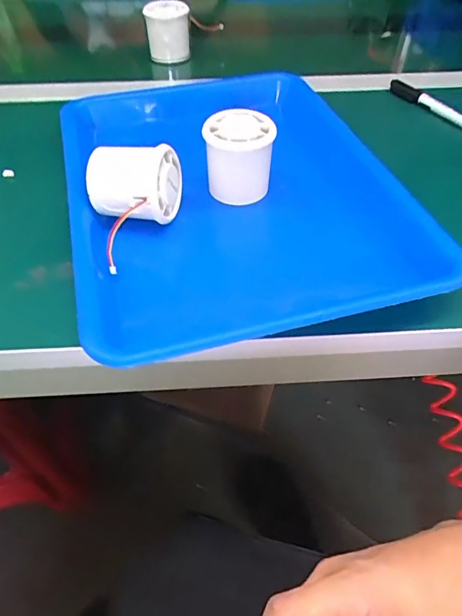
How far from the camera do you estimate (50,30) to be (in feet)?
3.771

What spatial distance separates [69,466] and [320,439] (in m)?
0.517

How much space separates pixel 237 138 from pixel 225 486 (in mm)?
808

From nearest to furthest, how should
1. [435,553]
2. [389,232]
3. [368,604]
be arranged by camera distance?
[368,604]
[435,553]
[389,232]

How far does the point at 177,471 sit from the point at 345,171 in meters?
0.774

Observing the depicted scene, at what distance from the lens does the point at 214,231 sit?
385mm

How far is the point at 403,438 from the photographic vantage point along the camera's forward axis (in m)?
0.917

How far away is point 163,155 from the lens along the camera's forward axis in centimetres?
32.5

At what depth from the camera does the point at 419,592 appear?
0.818 ft

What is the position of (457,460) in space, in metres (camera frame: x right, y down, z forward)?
(0.449, 0.303, 0.886)

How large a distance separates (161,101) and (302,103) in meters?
0.147

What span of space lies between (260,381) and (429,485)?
737 millimetres

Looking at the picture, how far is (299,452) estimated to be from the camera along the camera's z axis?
0.935m

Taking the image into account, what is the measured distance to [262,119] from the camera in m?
0.352

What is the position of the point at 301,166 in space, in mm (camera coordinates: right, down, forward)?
(61, -124, 392)

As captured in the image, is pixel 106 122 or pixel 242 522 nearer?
pixel 106 122

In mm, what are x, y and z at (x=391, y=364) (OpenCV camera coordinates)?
(115, 40, 320)

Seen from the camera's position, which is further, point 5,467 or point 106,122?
point 5,467

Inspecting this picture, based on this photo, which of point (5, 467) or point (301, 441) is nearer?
point (5, 467)

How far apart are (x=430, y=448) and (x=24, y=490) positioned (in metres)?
0.784

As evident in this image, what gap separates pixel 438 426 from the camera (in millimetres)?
906

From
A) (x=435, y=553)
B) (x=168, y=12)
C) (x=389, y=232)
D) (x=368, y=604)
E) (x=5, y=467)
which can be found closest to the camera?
(x=368, y=604)

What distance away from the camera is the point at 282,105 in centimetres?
48.4
